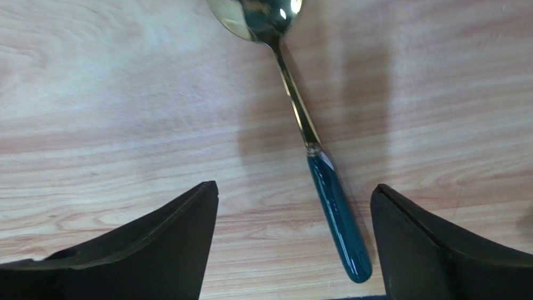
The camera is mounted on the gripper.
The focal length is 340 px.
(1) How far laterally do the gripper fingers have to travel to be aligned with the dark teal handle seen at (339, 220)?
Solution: Best guess: 1.0 in to the right.
